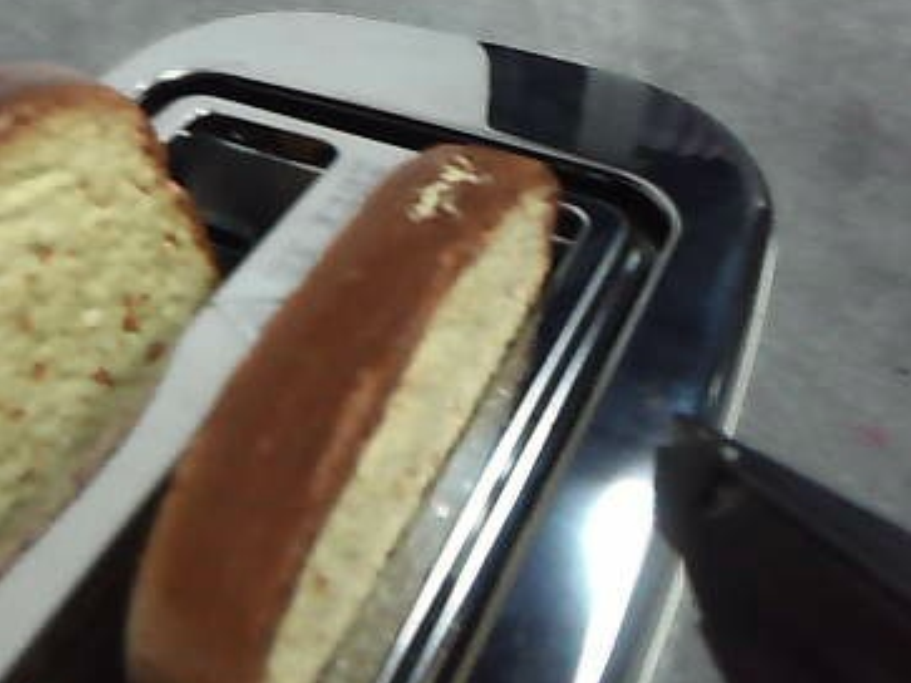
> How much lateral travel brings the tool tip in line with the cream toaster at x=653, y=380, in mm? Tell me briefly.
58 mm right, roughly.
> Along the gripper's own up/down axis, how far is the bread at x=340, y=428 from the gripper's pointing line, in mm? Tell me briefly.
That's 3 mm up, gripper frame.
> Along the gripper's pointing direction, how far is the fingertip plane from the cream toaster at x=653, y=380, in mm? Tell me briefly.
48 mm ahead.
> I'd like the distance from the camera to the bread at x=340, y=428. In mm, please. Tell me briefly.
Roughly 133 mm.
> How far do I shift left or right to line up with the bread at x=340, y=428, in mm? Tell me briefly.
5 mm right.
